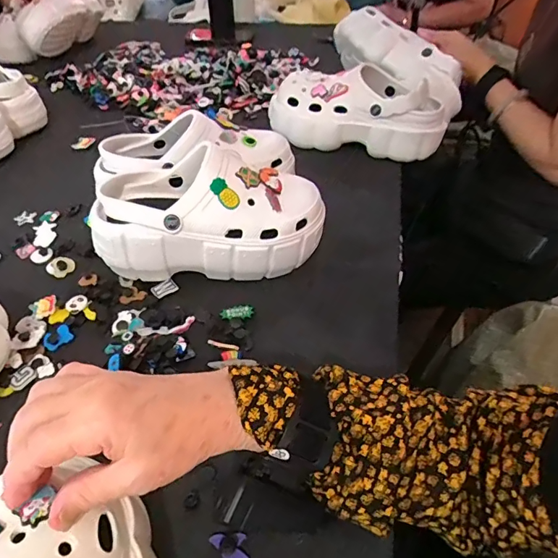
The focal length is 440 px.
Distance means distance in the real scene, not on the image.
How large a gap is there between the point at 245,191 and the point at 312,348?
0.581ft

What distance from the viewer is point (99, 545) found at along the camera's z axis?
247 mm

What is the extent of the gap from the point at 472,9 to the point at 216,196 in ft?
5.451

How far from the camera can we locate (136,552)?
0.262 metres

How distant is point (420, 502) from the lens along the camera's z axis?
0.289 m

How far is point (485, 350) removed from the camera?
0.615 metres

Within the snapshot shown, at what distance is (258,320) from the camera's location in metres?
0.445

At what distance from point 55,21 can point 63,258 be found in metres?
0.826

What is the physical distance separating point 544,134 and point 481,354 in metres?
0.346

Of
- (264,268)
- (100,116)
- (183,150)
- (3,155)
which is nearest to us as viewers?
(264,268)

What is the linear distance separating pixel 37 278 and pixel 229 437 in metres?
0.372

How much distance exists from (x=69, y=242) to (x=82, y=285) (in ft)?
0.310

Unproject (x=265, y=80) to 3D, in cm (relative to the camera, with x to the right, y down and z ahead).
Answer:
(-2.9, -40.0, 91.5)

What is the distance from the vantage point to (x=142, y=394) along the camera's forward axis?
0.240 meters

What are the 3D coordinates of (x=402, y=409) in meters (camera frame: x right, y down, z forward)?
(0.082, 0.087, 0.293)

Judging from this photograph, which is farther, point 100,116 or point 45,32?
point 45,32

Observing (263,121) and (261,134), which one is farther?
(263,121)

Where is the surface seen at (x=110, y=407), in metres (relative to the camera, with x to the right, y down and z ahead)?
(-0.090, 0.069, 0.229)

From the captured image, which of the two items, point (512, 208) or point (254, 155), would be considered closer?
point (254, 155)

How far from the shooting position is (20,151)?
0.772 metres

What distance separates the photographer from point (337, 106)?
27.09 inches

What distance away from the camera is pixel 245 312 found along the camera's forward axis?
452mm

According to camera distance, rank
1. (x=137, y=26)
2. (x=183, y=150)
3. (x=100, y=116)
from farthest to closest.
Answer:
(x=137, y=26)
(x=100, y=116)
(x=183, y=150)
